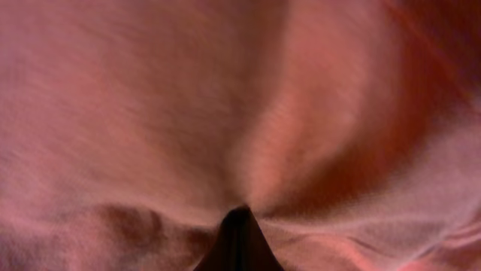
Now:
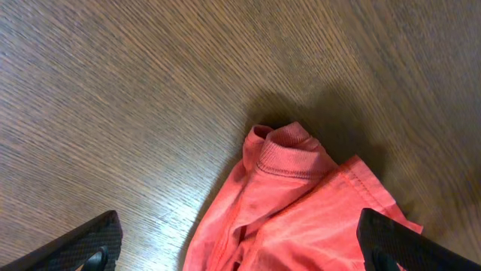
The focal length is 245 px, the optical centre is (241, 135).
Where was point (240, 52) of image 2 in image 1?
out of view
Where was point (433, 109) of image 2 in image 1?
out of view
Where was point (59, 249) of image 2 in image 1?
on the gripper
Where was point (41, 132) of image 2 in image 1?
out of view
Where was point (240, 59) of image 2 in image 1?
out of view
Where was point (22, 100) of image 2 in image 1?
out of view
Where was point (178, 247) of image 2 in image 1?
out of view
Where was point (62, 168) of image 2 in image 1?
out of view
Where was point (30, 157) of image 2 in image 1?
out of view
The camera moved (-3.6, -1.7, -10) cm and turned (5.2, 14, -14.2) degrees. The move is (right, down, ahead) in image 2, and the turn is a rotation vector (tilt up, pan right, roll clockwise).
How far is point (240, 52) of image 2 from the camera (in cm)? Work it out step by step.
Match in image 1: out of view, so can't triangulate
Depth by eye ≈ 14.4 cm
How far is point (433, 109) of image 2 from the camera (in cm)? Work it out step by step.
Match in image 1: out of view, so can't triangulate
Depth by eye ≈ 20.7 cm
